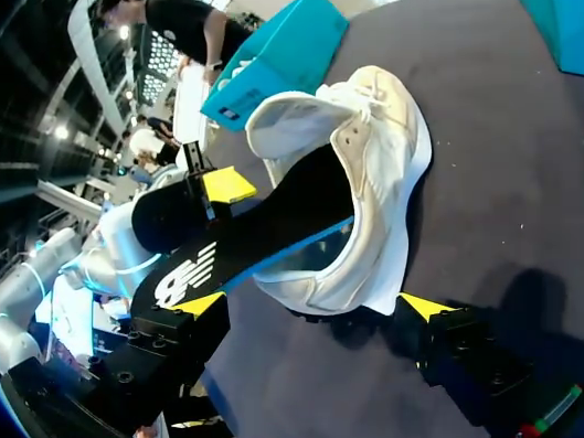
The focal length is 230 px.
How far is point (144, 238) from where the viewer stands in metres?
0.205

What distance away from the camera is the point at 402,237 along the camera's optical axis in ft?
0.613

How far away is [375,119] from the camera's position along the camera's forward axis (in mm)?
172

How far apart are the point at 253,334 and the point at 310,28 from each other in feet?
1.888

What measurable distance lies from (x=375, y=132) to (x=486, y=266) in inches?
5.57

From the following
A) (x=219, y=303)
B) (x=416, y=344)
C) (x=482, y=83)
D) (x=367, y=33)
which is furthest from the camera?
(x=367, y=33)

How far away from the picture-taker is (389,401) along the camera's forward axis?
151 millimetres

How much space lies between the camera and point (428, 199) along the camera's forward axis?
191mm

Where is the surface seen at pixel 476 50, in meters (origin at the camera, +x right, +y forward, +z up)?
(0.233, 0.166, 0.220)

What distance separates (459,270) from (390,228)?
0.072 metres

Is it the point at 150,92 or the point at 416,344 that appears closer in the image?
the point at 416,344

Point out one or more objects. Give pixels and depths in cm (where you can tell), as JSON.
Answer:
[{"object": "white shoe", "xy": [385, 162], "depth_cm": 16.7}, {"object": "black insole", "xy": [231, 245]}]

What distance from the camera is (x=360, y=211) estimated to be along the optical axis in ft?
0.475

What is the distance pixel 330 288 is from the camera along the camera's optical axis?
0.146 m

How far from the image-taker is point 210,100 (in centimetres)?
50.9

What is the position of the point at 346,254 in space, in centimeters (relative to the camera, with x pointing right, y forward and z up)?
(3.4, 14.5, -2.3)

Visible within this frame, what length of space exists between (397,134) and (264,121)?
0.118m

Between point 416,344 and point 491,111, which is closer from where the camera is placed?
point 416,344
